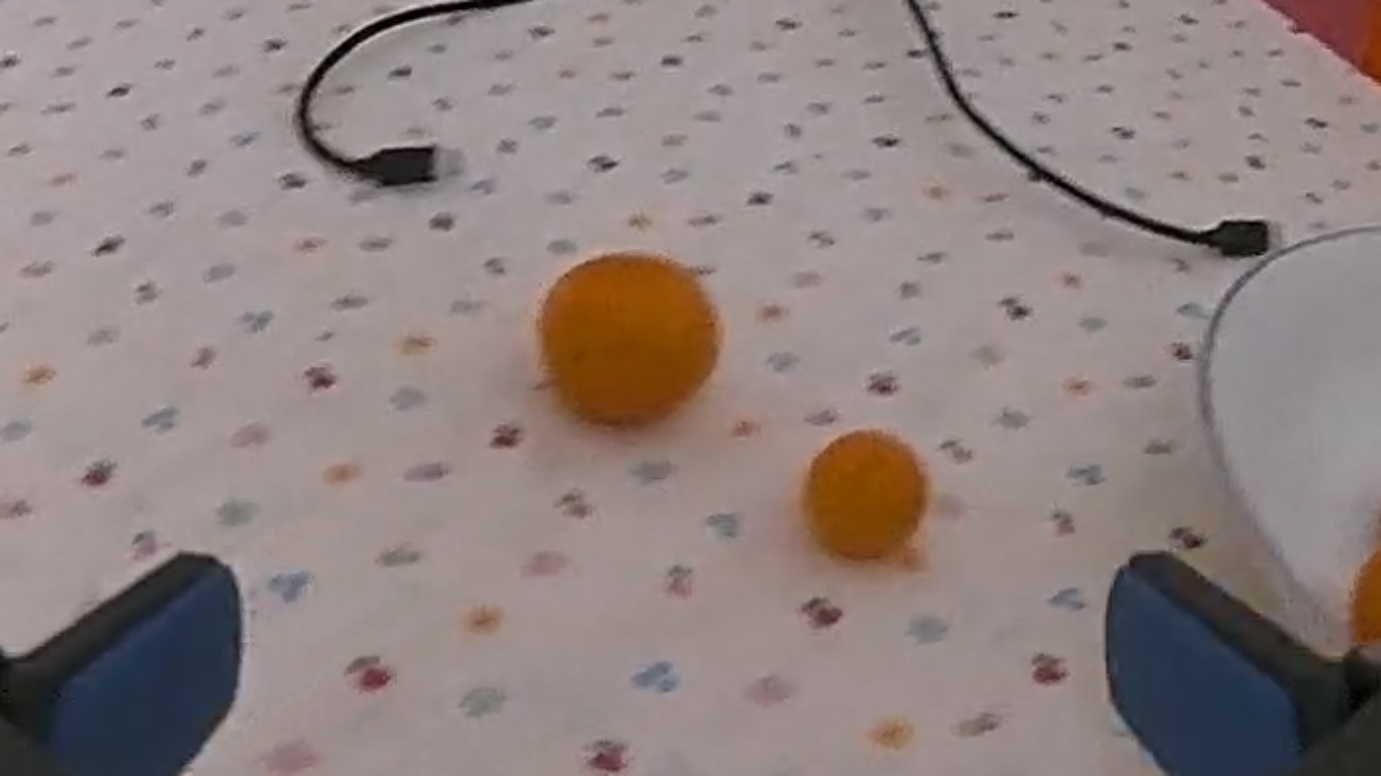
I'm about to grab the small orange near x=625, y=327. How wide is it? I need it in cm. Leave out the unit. 3.8
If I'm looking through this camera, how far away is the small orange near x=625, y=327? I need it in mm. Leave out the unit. 308
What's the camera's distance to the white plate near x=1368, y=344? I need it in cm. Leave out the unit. 33.9
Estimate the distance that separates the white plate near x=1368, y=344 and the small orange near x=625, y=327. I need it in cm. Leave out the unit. 18.8
